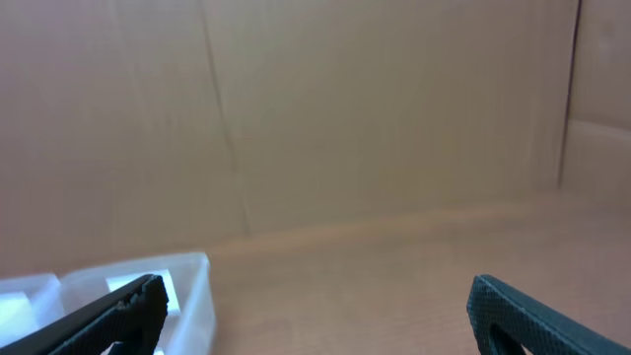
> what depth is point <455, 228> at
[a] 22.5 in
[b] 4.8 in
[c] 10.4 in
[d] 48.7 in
[a] 22.5 in
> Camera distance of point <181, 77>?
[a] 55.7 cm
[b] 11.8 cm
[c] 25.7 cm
[a] 55.7 cm
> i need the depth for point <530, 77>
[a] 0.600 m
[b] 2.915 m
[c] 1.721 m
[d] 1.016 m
[a] 0.600 m
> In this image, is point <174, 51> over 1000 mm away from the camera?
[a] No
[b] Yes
[a] No
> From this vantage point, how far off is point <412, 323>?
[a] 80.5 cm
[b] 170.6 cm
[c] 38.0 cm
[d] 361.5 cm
[c] 38.0 cm
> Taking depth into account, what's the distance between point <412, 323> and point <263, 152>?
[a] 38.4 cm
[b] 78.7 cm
[a] 38.4 cm
